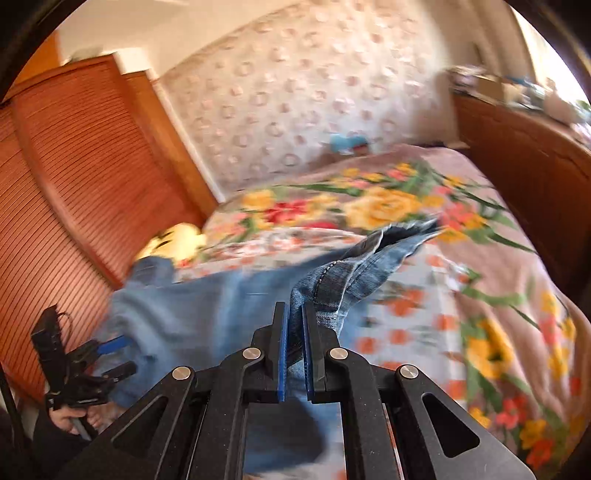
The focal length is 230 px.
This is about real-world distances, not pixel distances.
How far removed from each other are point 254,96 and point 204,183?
1.009 meters

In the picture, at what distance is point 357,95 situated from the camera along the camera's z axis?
1.448m

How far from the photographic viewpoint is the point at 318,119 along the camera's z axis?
1.651 meters

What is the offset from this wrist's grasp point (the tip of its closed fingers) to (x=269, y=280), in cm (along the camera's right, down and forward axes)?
(-3.4, 0.2, 17.1)

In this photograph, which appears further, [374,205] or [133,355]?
[374,205]

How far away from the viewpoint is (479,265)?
1.508ft

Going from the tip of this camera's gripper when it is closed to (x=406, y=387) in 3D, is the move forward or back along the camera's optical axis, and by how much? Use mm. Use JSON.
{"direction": "back", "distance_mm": 73}

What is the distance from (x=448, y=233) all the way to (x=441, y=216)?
91mm

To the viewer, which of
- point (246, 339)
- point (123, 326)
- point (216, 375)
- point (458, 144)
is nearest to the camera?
point (216, 375)

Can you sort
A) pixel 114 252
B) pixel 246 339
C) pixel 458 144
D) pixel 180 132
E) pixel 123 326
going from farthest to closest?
pixel 180 132 → pixel 458 144 → pixel 114 252 → pixel 123 326 → pixel 246 339

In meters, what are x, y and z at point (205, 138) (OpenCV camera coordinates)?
(-0.844, -1.088, 1.878)

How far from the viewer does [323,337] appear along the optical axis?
9.0 cm

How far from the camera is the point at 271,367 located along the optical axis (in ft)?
0.236

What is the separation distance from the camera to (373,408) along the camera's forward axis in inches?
1.96

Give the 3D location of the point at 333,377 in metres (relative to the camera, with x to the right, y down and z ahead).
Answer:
(0.014, 0.043, 0.069)

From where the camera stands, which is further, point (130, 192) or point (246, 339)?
point (130, 192)

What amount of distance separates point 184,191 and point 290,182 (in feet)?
2.125

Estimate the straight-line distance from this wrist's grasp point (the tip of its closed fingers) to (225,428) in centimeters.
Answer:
8.8

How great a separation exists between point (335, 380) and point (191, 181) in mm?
2276

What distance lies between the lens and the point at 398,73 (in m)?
1.215

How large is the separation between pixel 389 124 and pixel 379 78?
40.3cm

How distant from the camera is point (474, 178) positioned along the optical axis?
2.330 ft

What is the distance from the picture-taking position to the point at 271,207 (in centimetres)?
115.4

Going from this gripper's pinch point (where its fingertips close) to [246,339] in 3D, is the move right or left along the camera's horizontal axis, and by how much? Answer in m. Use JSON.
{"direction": "left", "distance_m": 0.053}

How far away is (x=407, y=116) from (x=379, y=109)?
0.238 metres

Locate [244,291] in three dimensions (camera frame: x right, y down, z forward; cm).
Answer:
(-6.6, 5.4, 29.9)

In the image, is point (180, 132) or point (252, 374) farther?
point (180, 132)
